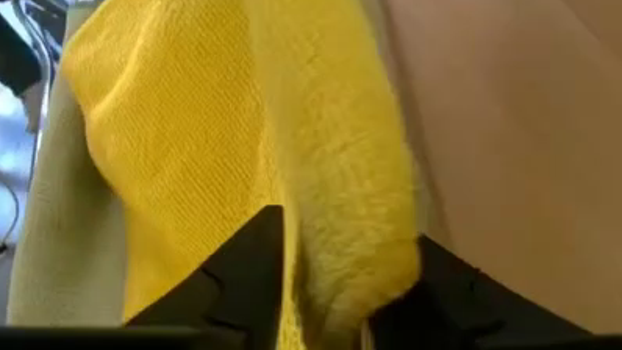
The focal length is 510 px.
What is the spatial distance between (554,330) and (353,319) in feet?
0.094

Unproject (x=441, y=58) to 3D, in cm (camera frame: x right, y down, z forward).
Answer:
(5.6, -5.0, 21.9)

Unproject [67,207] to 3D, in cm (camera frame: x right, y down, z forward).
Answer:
(-10.1, 1.3, 20.6)

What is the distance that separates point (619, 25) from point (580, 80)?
0.023 meters

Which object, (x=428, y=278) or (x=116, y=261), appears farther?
(x=116, y=261)

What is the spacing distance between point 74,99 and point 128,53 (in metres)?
0.047

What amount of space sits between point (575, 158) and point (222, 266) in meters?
0.151

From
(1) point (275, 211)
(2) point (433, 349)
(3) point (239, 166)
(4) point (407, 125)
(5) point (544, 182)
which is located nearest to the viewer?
(2) point (433, 349)

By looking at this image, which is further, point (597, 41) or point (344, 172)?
point (597, 41)

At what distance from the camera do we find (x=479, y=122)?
0.668 feet

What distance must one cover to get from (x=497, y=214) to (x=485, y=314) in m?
0.136

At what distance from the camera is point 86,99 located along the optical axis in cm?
20.2

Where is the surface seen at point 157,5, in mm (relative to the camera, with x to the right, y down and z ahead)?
(-56, -61, 175)

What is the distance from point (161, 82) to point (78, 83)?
2.28 inches

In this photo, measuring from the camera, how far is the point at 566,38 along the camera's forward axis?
0.193m

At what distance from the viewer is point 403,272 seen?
0.076 meters

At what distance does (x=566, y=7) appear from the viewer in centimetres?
19.6

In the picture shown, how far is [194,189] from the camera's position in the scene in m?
0.166

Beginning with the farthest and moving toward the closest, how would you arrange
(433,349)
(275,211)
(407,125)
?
(407,125), (275,211), (433,349)

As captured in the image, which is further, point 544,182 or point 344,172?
point 544,182

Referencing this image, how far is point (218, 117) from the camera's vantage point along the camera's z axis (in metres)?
0.164

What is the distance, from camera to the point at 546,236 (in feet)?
0.594

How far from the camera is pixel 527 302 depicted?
68mm
